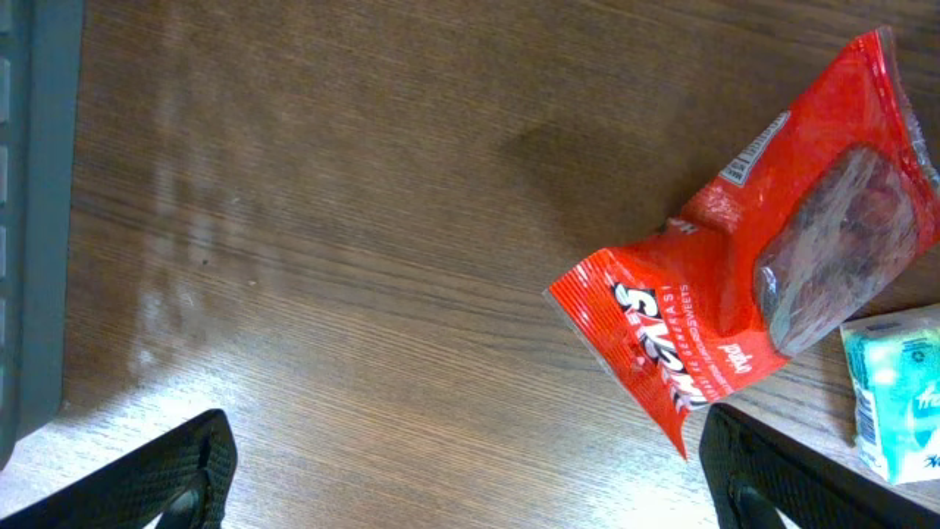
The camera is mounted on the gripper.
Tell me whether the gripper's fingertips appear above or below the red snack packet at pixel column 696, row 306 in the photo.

Below.

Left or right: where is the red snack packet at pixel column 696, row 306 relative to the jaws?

Right.

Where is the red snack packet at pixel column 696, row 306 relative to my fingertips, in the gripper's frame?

Right: 8.7 centimetres, down: 2.1 centimetres, forward: 8.6 centimetres.

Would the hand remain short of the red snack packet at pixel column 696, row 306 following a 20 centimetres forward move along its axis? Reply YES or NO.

NO.

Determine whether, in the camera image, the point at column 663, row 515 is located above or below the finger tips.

Below.

